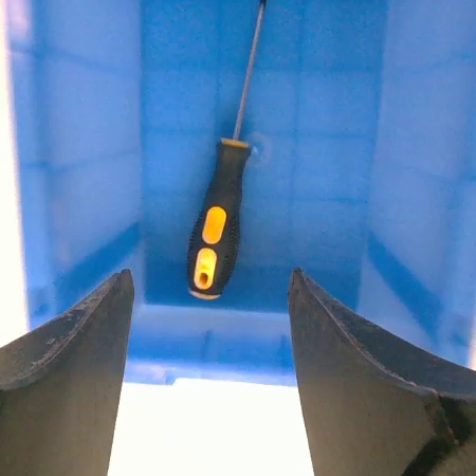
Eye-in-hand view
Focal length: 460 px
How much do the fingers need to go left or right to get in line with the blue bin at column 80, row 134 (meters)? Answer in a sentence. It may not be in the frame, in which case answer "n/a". To be in line with the blue bin at column 80, row 134, the fingertips should slide 0.050 meters to the left.
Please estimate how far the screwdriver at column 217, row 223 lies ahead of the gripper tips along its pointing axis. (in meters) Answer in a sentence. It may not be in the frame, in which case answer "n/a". The remaining forward travel before the fingers are even with the screwdriver at column 217, row 223 is 0.068 meters.
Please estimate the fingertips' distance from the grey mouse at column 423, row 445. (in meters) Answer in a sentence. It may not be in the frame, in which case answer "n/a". n/a
